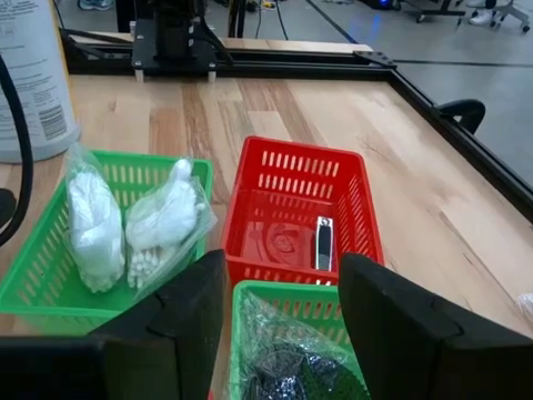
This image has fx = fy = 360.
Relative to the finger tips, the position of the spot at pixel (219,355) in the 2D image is lower.
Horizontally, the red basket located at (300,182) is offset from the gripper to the right.
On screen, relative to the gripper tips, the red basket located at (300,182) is higher.
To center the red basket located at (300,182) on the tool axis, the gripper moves 42mm to the right and 55mm down.
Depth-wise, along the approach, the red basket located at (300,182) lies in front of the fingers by 252mm.
